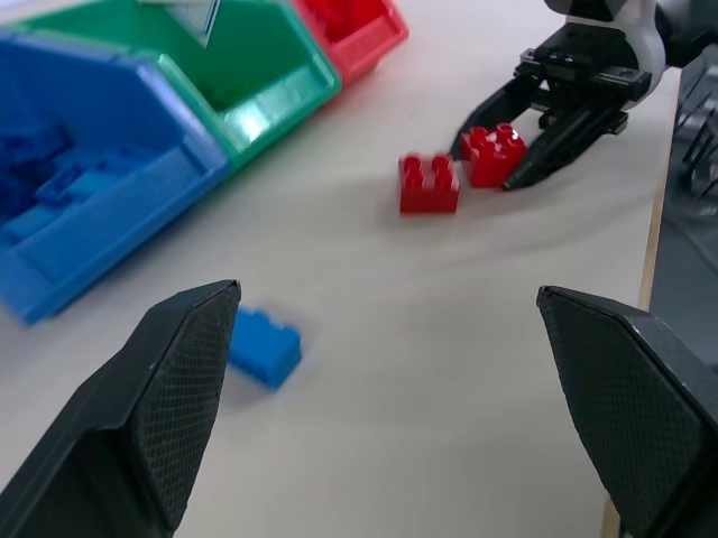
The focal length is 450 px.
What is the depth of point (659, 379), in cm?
6.3
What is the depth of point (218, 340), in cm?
8.7
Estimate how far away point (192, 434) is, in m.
0.073
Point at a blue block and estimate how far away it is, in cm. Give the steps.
Pixel: (265, 350)
Edge pixels: (248, 374), (274, 324)
Size in the image = √((274 − 248)² + (374 − 324)²) = 56 px
Physical size ≈ 2.3 cm
Distance = focal length × physical size ÷ size in the image = 450 × 2.3 ÷ 56 = 18.5 cm
